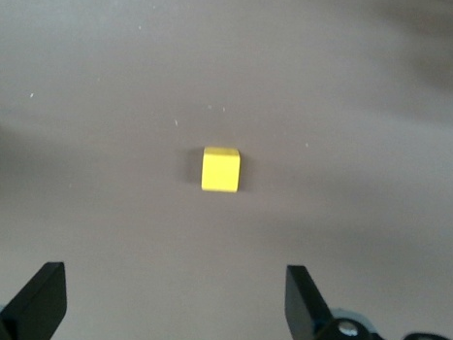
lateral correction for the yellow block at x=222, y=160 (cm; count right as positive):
3.9
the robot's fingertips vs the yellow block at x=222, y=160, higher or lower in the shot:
lower
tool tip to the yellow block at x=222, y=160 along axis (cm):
35.1
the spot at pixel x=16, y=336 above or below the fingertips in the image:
below
